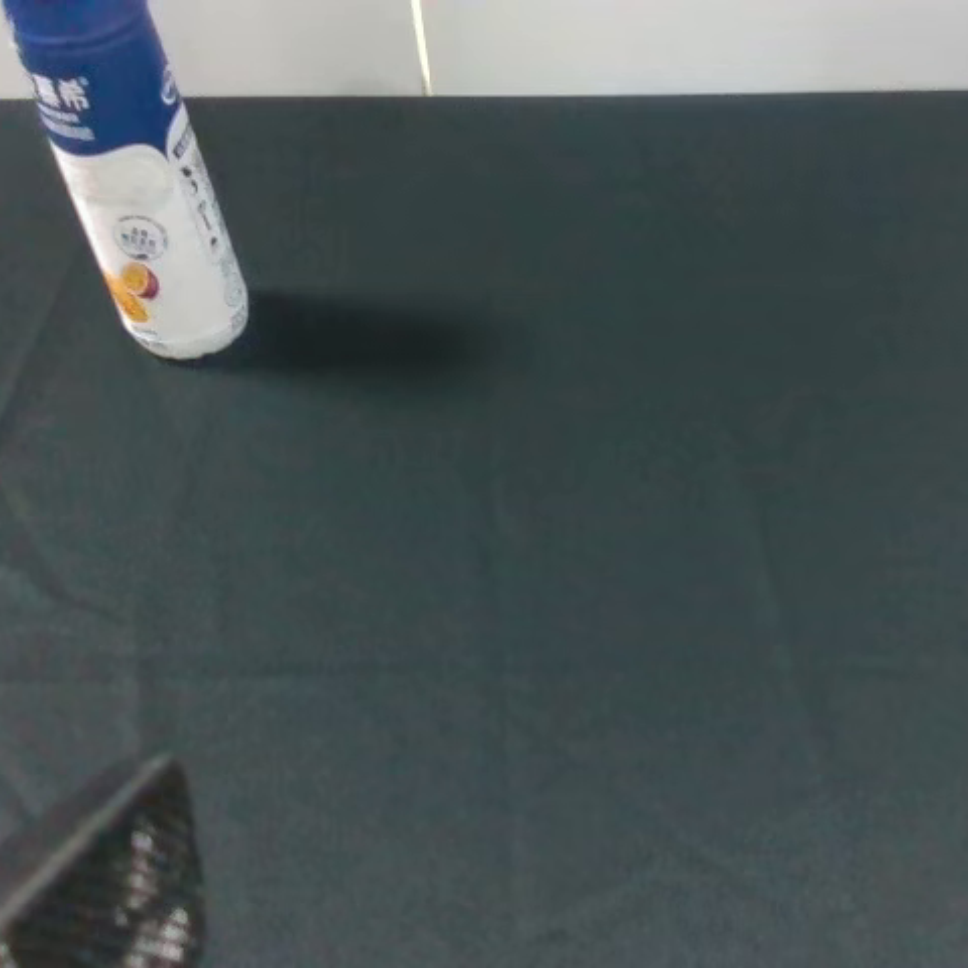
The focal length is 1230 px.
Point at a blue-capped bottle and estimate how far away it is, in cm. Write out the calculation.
Pixel: (130, 192)
Opposite edges: (69, 191), (196, 145)
Span in pixels = √((196 - 69)² + (191 - 145)²) = 135 px
Actual span ≈ 4.8 cm
Depth = focal length × actual span / span in pixels = 1230 × 4.8 / 135 = 43.7 cm
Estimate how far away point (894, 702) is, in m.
0.41
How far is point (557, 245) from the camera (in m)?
0.57
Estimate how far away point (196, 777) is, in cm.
39.1
